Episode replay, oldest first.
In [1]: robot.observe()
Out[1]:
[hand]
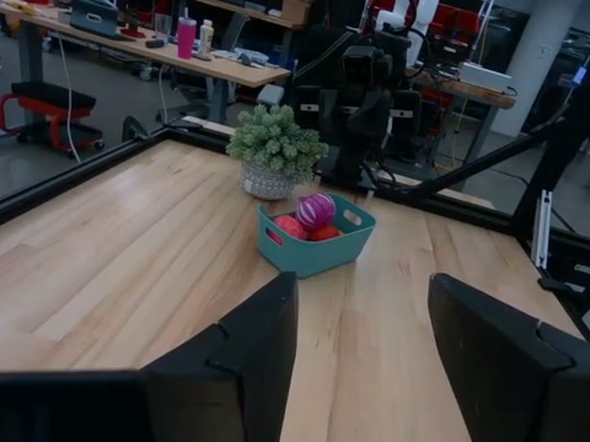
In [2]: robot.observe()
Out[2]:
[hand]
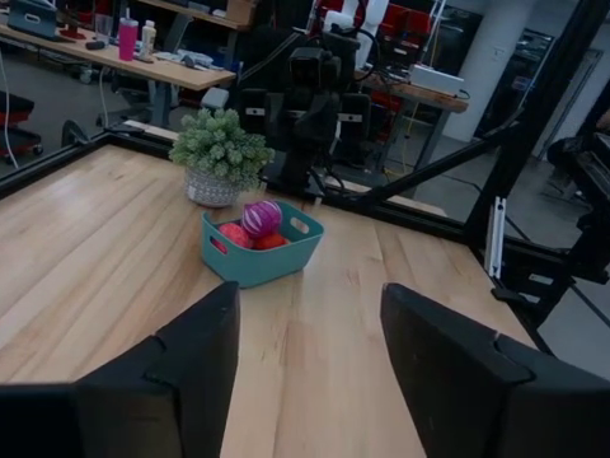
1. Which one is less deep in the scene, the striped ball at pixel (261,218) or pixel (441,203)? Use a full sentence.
Between the striped ball at pixel (261,218) and pixel (441,203), the one that comes first in depth is the striped ball at pixel (261,218).
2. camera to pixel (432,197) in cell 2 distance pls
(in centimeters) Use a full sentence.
Measured from the camera, pixel (432,197) in cell 2 is 342.0cm away.
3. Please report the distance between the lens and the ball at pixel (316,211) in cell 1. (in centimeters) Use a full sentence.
The depth of the ball at pixel (316,211) in cell 1 is 51.7cm.
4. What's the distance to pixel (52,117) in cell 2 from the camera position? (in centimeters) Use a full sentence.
The z-distance from the camera to pixel (52,117) in cell 2 is 285.7cm.
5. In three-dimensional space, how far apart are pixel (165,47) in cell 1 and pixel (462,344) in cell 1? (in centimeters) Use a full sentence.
The actual distance between pixel (165,47) in cell 1 and pixel (462,344) in cell 1 is close to 236.6cm.
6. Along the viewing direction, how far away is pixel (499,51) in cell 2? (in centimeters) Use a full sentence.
Pixel (499,51) in cell 2 is at a depth of 473.3cm.
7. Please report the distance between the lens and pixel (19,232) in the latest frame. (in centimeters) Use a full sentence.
Pixel (19,232) in the latest frame sits 44.6cm from the camera.
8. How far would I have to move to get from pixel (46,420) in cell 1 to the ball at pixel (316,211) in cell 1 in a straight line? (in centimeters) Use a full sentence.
The straight-line distance between pixel (46,420) in cell 1 and the ball at pixel (316,211) in cell 1 is 48.3cm.
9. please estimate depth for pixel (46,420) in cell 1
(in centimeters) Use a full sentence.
The camera sees pixel (46,420) in cell 1 at a depth of 3.8cm.
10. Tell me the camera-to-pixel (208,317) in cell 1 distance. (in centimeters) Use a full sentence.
Measured from the camera, pixel (208,317) in cell 1 is 40.1cm away.
